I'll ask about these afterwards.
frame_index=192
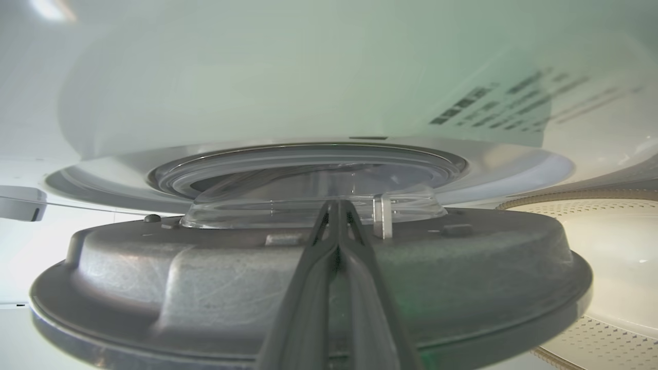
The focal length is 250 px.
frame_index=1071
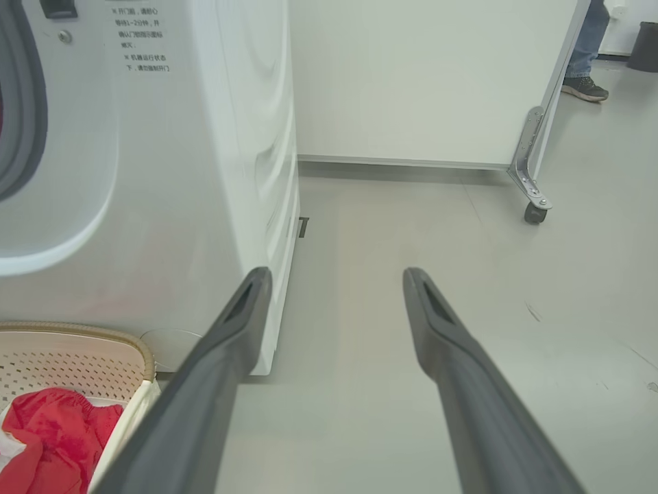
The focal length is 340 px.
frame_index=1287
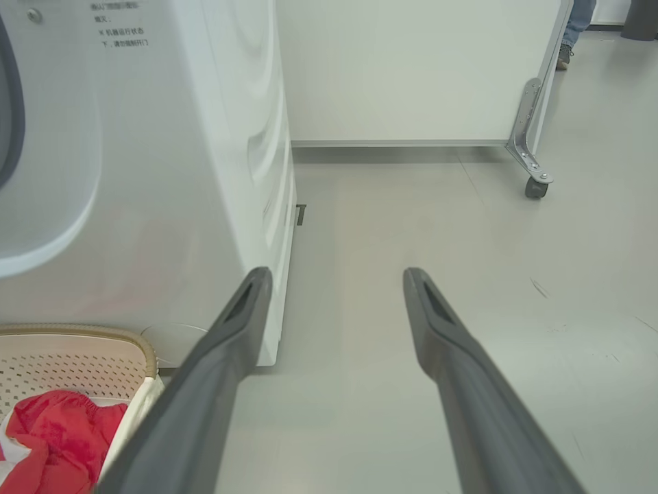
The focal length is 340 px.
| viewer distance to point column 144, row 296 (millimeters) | 338 |
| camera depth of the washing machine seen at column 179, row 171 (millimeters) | 254 |
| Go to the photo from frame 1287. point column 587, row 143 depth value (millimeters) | 995 |
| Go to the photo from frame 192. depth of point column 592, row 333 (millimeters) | 342 |
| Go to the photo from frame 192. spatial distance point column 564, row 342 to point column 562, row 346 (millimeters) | 6 |
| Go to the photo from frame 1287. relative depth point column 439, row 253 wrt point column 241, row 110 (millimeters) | 319 |
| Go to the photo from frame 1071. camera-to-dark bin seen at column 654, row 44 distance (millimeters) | 2228 |
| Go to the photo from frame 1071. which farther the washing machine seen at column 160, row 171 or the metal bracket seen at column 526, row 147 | metal bracket |
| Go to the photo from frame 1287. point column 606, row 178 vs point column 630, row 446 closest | point column 630, row 446 |
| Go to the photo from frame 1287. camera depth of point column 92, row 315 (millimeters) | 356 |
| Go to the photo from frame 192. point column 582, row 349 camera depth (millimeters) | 349 |
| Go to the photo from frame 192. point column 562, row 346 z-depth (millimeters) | 367 |
